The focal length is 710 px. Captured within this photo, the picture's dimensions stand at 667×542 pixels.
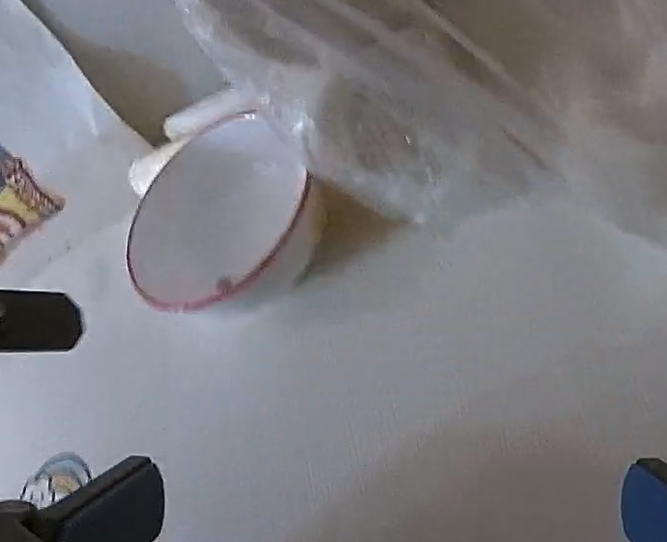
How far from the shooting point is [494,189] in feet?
0.808

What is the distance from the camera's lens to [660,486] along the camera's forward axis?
10.5 cm

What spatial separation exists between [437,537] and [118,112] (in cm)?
24.6

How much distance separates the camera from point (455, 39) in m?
0.198

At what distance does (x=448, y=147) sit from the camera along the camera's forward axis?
0.231 m

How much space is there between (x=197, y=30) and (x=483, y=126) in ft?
0.316

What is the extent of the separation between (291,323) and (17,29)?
18.2 centimetres

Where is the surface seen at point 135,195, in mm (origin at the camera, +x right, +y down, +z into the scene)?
(-104, -39, 361)

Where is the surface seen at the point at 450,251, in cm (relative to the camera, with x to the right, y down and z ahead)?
(4.2, -0.7, 25.2)

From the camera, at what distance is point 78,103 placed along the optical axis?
1.052 feet

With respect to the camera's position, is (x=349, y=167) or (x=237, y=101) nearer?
(x=349, y=167)

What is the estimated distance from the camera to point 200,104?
0.337 m

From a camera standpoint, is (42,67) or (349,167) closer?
(349,167)

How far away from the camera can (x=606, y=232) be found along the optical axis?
8.77 inches

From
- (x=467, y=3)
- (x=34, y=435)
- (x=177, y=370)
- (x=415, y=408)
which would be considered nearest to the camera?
(x=467, y=3)

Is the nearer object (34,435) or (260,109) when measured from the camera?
(260,109)

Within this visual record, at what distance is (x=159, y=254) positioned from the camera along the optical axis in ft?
0.973

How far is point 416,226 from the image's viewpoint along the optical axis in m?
0.265

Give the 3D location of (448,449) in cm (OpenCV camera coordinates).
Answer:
(3.6, 5.6, 21.7)

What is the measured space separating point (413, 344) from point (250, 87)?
10.3 cm

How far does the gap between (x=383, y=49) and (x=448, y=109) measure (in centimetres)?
2.9

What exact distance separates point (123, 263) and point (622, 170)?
259 millimetres

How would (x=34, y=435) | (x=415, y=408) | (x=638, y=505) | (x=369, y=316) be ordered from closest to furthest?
(x=638, y=505) < (x=415, y=408) < (x=369, y=316) < (x=34, y=435)
